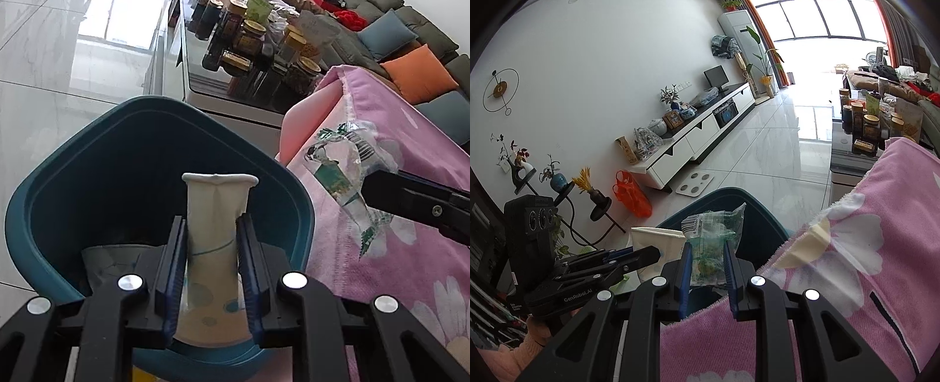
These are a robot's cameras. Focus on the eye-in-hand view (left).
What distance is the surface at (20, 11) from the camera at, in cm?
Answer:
116.3cm
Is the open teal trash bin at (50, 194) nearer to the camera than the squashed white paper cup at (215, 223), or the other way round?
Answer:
The squashed white paper cup
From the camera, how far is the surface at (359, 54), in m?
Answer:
1.619m
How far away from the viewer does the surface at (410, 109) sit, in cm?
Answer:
39.7cm
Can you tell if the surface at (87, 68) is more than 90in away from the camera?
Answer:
No
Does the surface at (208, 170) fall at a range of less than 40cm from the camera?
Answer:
Yes
